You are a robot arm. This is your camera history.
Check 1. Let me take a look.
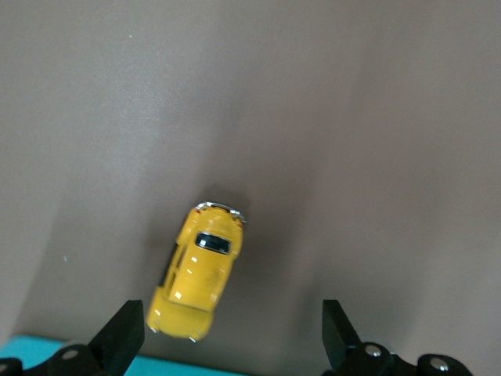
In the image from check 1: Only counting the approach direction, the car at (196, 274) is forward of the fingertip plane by 48 millimeters.
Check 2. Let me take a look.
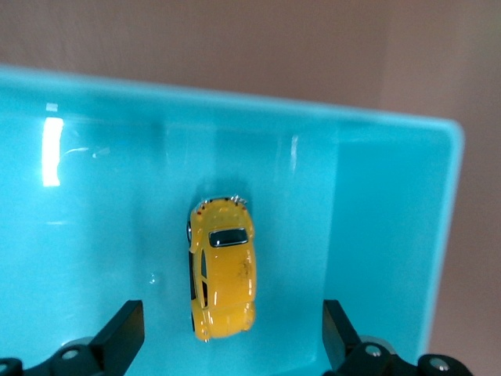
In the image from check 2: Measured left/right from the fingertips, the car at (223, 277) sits 8 millimeters to the left.
